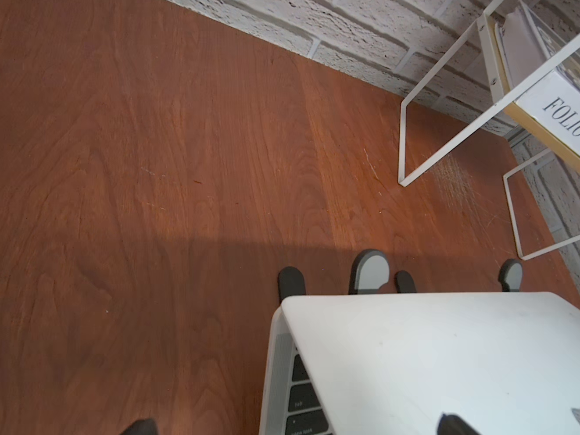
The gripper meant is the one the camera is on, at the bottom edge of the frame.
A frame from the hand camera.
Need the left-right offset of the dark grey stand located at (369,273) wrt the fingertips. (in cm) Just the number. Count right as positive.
+4.7

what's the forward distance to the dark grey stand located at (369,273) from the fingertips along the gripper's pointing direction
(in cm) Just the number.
11.1

